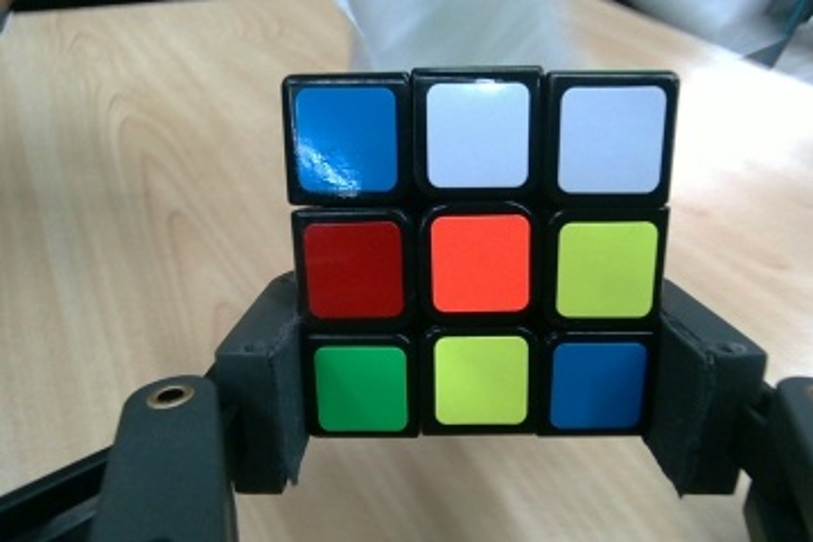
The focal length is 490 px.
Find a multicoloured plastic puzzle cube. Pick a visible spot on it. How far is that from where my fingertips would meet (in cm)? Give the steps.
Where the fingertips would meet: pixel (464, 299), depth ~ 11.2 cm
Multicoloured plastic puzzle cube: pixel (477, 175), depth ~ 7.5 cm
Forward = object depth - fingertip depth = 7.5 - 11.2 = -3.7 cm
Right of the fingertips ~ -0.1 cm
Down from the fingertips ~ -2.1 cm
Straight-line distance = sqrt(forward**2 + right**2 + down**2) = sqrt((-3.7)**2 + (-0.1)**2 + (-2.1)**2) = 4.3 cm
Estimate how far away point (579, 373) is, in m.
0.081
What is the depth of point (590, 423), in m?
0.083
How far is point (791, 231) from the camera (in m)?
0.244
